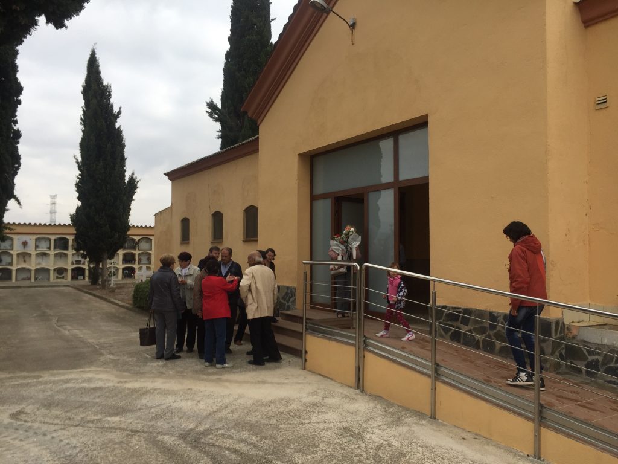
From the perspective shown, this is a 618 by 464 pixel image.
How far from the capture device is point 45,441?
4.13 m

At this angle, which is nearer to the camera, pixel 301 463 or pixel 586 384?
pixel 301 463

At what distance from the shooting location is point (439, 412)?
4.62m

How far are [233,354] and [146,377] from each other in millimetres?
1631

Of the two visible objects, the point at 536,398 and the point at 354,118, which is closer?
the point at 536,398

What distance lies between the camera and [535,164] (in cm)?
548

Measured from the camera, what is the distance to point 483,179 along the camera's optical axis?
604 cm

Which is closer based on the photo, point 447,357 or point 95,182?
point 447,357

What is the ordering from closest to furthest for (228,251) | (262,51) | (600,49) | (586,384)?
(586,384)
(600,49)
(228,251)
(262,51)

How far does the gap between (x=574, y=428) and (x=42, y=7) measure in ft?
32.6

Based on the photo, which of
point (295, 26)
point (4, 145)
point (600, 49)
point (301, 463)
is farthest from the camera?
point (4, 145)

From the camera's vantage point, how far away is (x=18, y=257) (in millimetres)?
42562

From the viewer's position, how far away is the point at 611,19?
5.66 metres

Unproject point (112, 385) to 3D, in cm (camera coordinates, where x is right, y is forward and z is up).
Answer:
(-248, 592, -193)

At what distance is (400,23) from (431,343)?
515 cm

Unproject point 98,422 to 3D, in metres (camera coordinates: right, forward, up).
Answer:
(-2.07, 4.61, -1.87)

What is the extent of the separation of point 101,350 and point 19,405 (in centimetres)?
307

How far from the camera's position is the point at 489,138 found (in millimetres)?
5984

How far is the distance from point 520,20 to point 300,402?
5249 millimetres

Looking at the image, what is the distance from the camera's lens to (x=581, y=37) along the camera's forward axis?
5863 millimetres

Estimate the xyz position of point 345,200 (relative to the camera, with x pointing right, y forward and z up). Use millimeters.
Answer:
(717, 9195, 622)

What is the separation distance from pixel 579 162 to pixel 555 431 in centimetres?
345

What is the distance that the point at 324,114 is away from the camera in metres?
8.95
